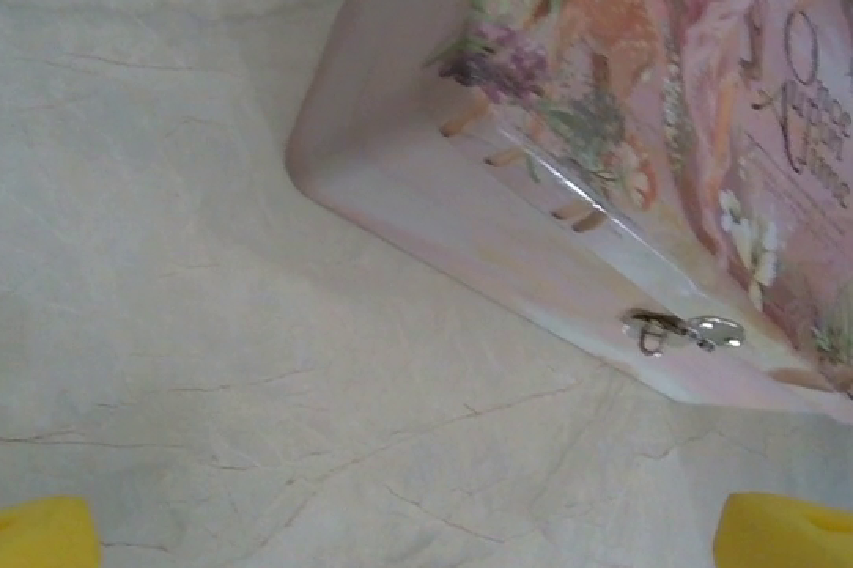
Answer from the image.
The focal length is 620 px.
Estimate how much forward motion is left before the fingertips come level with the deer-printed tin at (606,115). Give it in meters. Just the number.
0.081
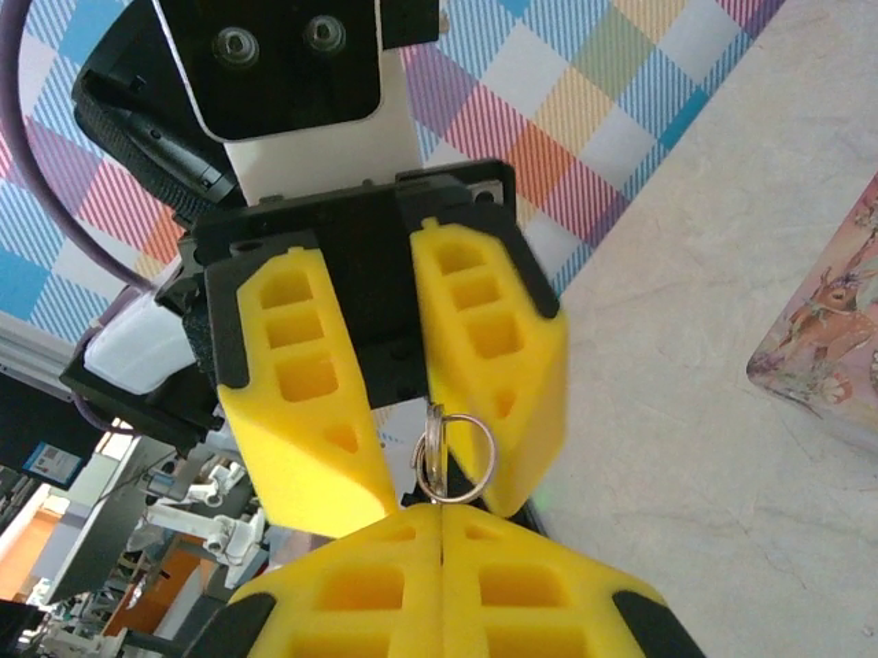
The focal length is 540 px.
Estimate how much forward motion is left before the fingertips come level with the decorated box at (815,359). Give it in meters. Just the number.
0.202
